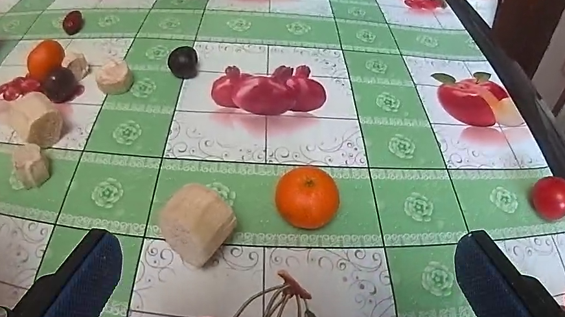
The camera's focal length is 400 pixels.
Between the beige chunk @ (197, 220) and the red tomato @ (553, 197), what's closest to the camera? the beige chunk
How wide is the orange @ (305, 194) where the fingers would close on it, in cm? 3.5 centimetres
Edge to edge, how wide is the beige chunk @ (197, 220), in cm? 3.4 centimetres
